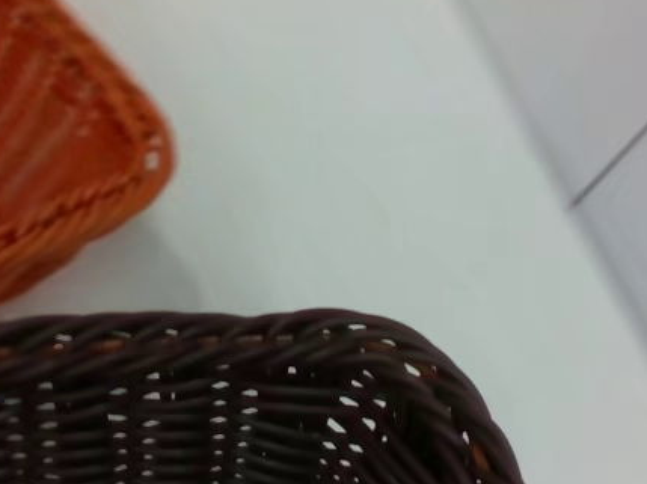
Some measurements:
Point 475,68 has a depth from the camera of 57 cm.
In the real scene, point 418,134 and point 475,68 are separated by 9 cm, point to point.
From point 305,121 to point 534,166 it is 14 cm.
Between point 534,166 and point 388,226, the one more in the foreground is point 388,226.
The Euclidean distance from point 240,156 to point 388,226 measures 8 cm.
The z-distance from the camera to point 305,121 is 48 cm.
